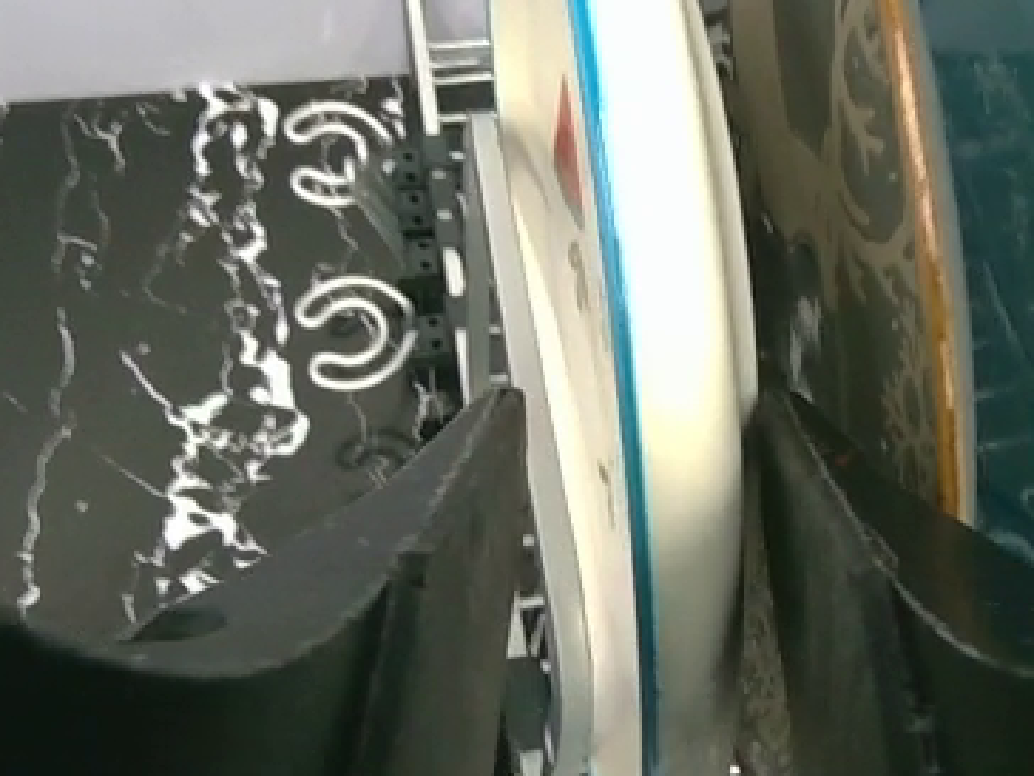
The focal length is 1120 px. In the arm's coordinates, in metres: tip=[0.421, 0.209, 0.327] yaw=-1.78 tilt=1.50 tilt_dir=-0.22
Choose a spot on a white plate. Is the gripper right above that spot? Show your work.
White plate: pixel (615, 149)
Going straight down, the gripper lands at: (640, 418)
Gap right in the picture ≈ -0.006 m
Gap up in the picture ≈ 0.010 m
Picture right, in the arm's axes = (cos(yaw), sin(yaw)) = (cos(-1.78), sin(-1.78)) = (-0.208, -0.978)
Picture up, in the arm's axes = (-sin(yaw), cos(yaw)) = (0.978, -0.208)
Move = gap right · picture right + gap up · picture up = -0.006 · (-0.208, -0.978) + 0.010 · (0.978, -0.208) = (0.011, 0.004) m
Goal = tip + move = (0.421, 0.209) + (0.011, 0.004) = (0.432, 0.213) m
Length of the move = √(0.011² + 0.004²) = 0.012 m
Lined up (within 0.02 m)? 0.012 < 0.02, so yes
